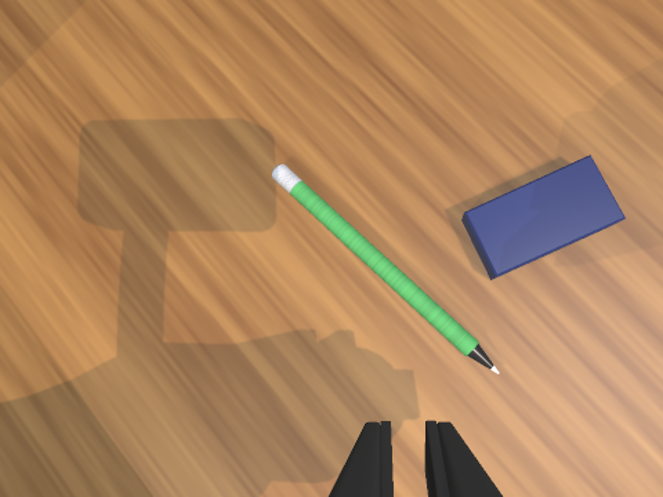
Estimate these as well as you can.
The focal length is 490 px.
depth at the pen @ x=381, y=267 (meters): 0.18
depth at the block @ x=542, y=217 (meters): 0.16
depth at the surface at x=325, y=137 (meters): 0.20
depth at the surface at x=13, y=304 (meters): 0.21
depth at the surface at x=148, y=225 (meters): 0.21
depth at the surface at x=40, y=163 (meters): 0.22
